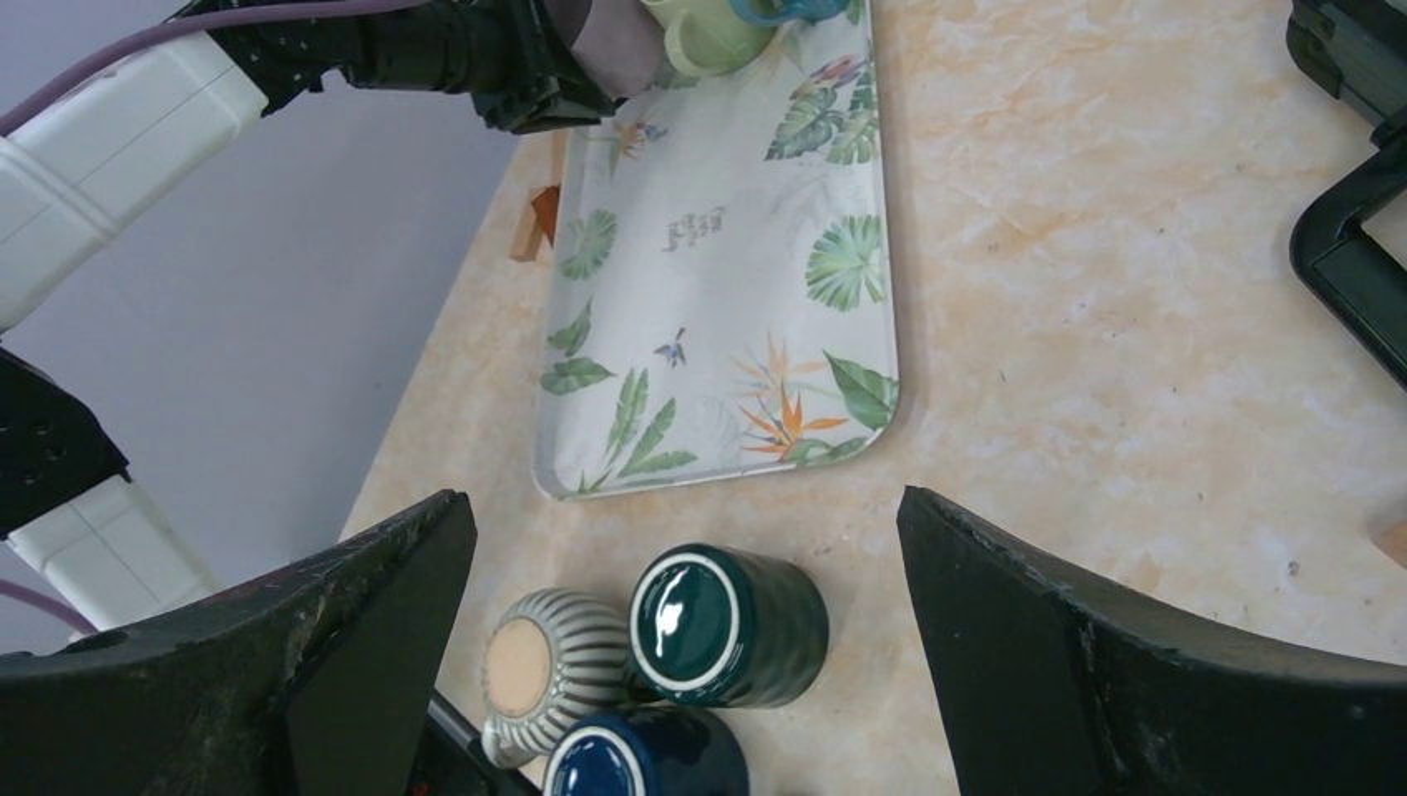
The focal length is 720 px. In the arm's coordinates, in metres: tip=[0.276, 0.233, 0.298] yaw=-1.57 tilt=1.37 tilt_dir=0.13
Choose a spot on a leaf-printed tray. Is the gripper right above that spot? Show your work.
Leaf-printed tray: pixel (720, 365)
Where the gripper would land: (1001, 649)
Offset right in the picture: about -0.154 m
Offset up in the picture: about 0.206 m
Picture right, in the arm's axes = (cos(yaw), sin(yaw)) = (cos(-1.57), sin(-1.57)) = (0.001, -1.000)
Picture up, in the arm's axes = (-sin(yaw), cos(yaw)) = (1.000, 0.001)
Move = offset right * picture right + offset up * picture up = -0.154 * (0.001, -1.000) + 0.206 * (1.000, 0.001) = (0.206, 0.154) m
New position = tip + move = (0.276, 0.233) + (0.206, 0.154) = (0.482, 0.387) m
Length of the move = sqrt(0.206^2 + 0.154^2) = 0.257 m
Lined up (within 0.02 m)? 0.257 >= 0.02, so no
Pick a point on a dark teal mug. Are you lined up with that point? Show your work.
Dark teal mug: pixel (730, 622)
Where the gripper would land: (1001, 649)
Offset right in the picture: about -0.108 m
Offset up in the picture: about 0.013 m
Picture right, in the arm's axes = (cos(yaw), sin(yaw)) = (cos(-1.57), sin(-1.57)) = (0.001, -1.000)
Picture up, in the arm's axes = (-sin(yaw), cos(yaw)) = (1.000, 0.001)
Move = offset right * picture right + offset up * picture up = -0.108 * (0.001, -1.000) + 0.013 * (1.000, 0.001) = (0.013, 0.108) m
New position = tip + move = (0.276, 0.233) + (0.013, 0.108) = (0.289, 0.341) m
Length of the move = sqrt(0.013^2 + 0.108^2) = 0.109 m
Lined up (within 0.02 m)? 0.109 >= 0.02, so no
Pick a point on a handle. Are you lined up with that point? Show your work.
Handle: pixel (505, 755)
Where the gripper would land: (1001, 649)
Offset right in the picture: about -0.301 m
Offset up in the picture: about -0.047 m
Picture right, in the arm's axes = (cos(yaw), sin(yaw)) = (cos(-1.57), sin(-1.57)) = (0.001, -1.000)
Picture up, in the arm's axes = (-sin(yaw), cos(yaw)) = (1.000, 0.001)
Move = offset right * picture right + offset up * picture up = -0.301 * (0.001, -1.000) + (-0.047) * (1.000, 0.001) = (-0.047, 0.301) m
New position = tip + move = (0.276, 0.233) + (-0.047, 0.301) = (0.229, 0.534) m
Length of the move = sqrt((-0.047)^2 + 0.301^2) = 0.305 m
Lined up (within 0.02 m)? 0.305 >= 0.02, so no
